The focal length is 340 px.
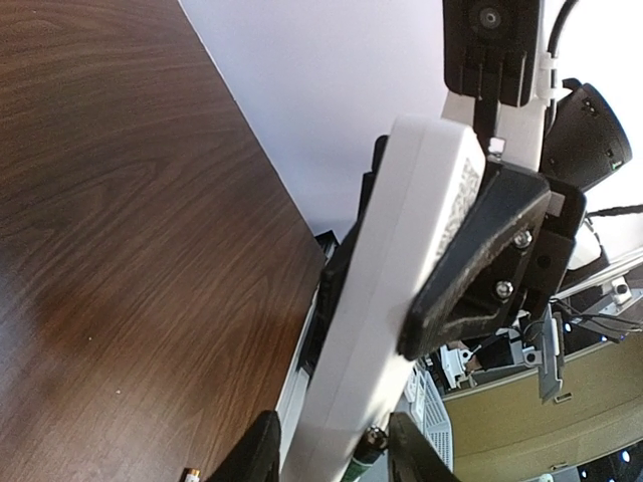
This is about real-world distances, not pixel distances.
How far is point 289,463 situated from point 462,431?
2.837 m

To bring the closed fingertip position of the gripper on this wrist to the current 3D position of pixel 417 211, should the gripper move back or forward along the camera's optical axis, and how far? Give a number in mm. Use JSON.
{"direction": "back", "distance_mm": 20}

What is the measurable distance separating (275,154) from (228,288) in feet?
1.106

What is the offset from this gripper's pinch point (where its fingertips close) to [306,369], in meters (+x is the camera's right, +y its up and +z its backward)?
(-0.032, -0.102, -0.334)

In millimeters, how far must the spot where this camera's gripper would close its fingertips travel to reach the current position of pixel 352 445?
10

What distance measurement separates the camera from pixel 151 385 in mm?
221

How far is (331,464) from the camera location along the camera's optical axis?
0.086 metres

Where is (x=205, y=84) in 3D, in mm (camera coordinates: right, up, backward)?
(-184, 246, -436)

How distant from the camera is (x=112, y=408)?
0.599 ft

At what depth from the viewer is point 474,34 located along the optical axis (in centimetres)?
9.4

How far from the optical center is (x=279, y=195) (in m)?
0.542

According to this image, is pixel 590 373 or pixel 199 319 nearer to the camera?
pixel 199 319

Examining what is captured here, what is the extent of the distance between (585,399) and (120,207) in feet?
9.889

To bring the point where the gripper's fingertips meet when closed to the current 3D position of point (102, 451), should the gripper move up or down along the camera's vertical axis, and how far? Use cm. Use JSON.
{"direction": "down", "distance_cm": 7.9}

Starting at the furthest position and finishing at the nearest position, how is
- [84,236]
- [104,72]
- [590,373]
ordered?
[590,373] > [104,72] > [84,236]

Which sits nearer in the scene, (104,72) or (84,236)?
(84,236)

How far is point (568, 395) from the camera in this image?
2.053 meters

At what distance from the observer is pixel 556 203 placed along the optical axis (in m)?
0.117

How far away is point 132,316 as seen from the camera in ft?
0.751

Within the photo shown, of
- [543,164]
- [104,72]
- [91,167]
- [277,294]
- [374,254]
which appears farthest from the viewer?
[277,294]

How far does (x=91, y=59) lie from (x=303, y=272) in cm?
41.1

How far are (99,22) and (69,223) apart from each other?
0.841 feet

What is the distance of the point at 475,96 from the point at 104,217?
26.9cm

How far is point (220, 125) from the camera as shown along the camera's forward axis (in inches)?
17.49

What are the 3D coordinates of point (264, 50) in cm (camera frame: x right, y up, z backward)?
(-11.4, 35.1, -51.4)

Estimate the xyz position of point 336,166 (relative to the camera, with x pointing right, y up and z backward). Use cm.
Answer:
(1.1, 15.5, -60.4)

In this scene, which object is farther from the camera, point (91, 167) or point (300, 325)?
point (300, 325)
